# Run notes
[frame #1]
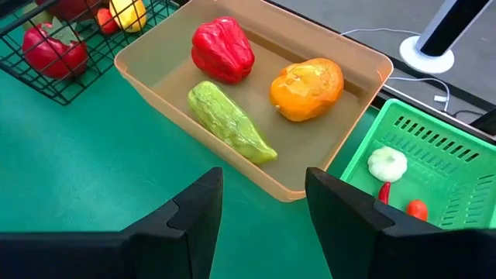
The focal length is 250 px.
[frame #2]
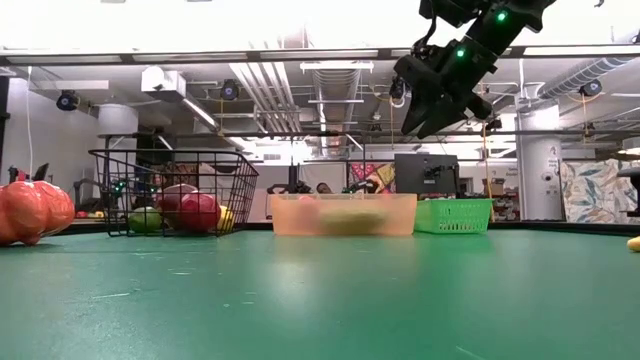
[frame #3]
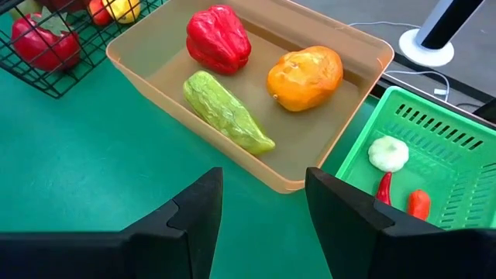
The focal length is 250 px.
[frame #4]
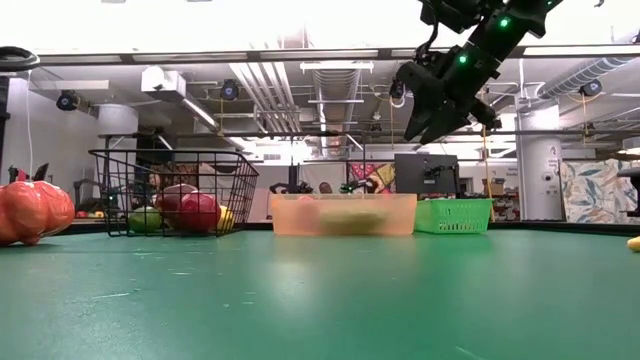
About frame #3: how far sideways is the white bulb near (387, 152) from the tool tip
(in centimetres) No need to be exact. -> Right by 13 centimetres.
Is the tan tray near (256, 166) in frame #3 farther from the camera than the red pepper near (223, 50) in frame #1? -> Nope.
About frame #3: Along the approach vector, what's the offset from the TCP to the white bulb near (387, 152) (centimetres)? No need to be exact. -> 13 centimetres.
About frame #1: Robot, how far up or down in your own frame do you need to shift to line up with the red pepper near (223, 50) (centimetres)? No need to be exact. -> Up by 5 centimetres.
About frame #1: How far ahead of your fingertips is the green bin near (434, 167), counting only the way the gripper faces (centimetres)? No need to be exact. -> 14 centimetres.
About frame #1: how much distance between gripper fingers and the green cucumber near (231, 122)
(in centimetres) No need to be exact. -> 15 centimetres.
